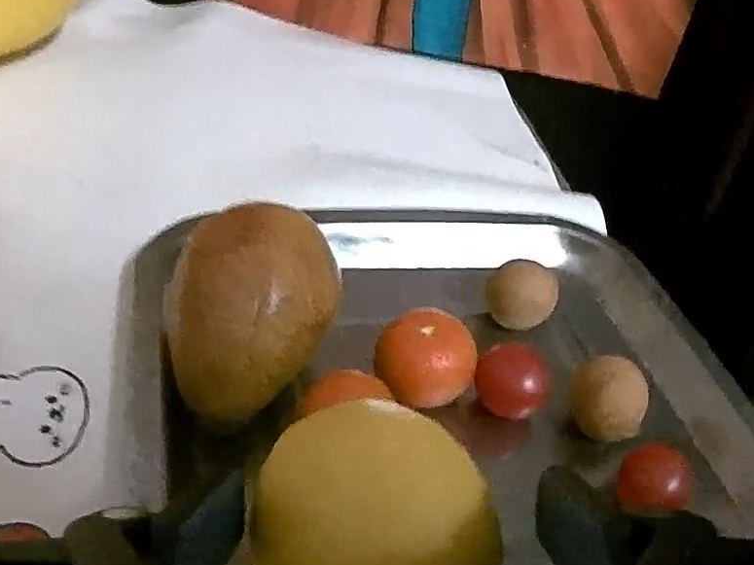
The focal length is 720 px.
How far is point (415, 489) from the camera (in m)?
0.124
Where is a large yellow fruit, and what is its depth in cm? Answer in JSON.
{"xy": [375, 541], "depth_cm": 12.1}
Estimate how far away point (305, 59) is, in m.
0.468
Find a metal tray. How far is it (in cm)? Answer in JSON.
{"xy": [396, 260], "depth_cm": 28.9}
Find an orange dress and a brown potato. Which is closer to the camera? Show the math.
Orange dress: pixel (602, 5), depth ≈ 80.5 cm
Brown potato: pixel (250, 300), depth ≈ 19.4 cm
Comparison: 19.4 < 80.5
Closer: brown potato
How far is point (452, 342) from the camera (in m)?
0.224
